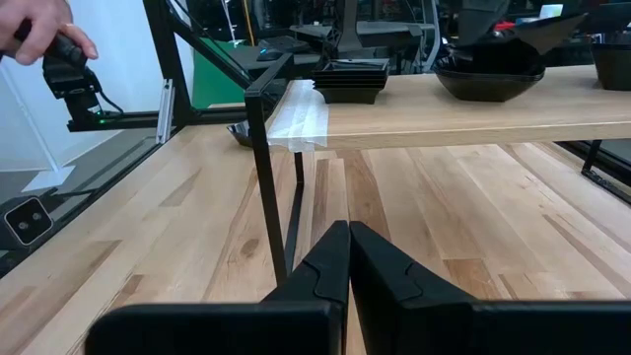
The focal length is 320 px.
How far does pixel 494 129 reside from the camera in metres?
0.22

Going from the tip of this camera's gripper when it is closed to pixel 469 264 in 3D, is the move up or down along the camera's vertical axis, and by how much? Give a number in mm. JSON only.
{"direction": "down", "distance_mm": 64}

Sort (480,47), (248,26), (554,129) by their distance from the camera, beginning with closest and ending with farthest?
(554,129) < (480,47) < (248,26)

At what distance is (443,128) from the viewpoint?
22.1 centimetres

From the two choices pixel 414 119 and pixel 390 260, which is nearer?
pixel 390 260

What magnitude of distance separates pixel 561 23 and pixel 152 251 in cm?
44.1

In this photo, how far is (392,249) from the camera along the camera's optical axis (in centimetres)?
8.0

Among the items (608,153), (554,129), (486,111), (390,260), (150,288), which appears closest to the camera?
(390,260)

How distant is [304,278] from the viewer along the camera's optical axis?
0.216 ft

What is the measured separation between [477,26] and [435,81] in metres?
0.06

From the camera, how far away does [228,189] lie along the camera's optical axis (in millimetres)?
471

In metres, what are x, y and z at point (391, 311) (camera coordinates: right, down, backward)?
(0.014, 0.025, -0.061)

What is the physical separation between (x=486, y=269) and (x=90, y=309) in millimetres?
369

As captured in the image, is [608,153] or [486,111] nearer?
[486,111]

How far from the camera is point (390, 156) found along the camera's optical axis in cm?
53.3

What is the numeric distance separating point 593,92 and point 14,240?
59.4cm

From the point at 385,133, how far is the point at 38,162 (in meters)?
2.15

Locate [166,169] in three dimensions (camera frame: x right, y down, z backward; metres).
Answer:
(-0.261, -0.017, -0.549)

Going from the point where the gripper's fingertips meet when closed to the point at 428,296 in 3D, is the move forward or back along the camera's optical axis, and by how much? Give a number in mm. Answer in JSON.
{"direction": "back", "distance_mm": 51}

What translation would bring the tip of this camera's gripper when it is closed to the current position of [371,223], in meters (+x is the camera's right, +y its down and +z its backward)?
(0.052, 0.034, -0.269)

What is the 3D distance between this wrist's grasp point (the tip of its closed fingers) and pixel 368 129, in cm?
13.3

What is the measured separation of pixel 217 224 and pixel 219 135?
335 mm

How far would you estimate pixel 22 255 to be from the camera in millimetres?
364

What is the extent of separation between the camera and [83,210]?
450 millimetres

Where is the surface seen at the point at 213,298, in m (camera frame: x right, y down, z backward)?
(-0.096, 0.109, -0.293)

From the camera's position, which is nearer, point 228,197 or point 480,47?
point 480,47

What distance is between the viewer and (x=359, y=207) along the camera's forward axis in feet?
1.34
